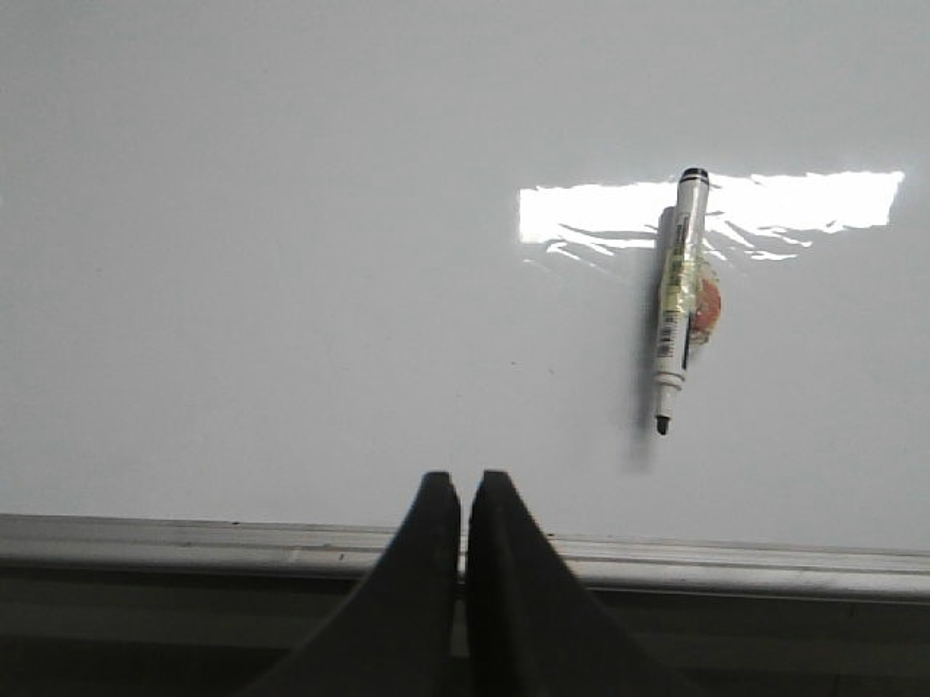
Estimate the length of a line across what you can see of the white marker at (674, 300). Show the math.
Actual size ≈ 1.6 cm
Edges: (660, 299), (696, 302)
Size in the image = √((696 − 660)² + (302 − 299)²) = 36 px
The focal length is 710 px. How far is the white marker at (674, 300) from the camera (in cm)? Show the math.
Depth = focal length × actual size ÷ size in the image = 710 × 1.6 ÷ 36 = 31.6 cm
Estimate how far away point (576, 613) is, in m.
0.075
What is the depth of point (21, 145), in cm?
38.5
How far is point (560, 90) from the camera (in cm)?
40.2
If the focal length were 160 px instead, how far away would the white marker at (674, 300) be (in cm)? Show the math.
Depth = focal length × actual size ÷ size in the image = 160 × 1.6 ÷ 36 = 7.1 cm
